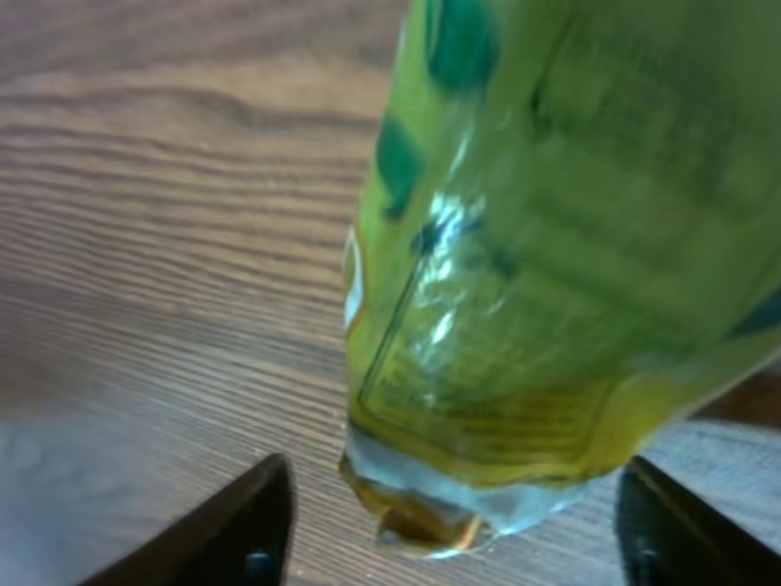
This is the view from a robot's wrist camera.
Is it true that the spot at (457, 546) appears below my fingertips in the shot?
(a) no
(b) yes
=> (b) yes
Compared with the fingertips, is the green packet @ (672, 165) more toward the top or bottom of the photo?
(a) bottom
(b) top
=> (b) top
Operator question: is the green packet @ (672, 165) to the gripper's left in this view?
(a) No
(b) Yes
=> (a) No
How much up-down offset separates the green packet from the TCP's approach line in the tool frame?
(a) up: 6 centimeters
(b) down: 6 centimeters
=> (a) up: 6 centimeters
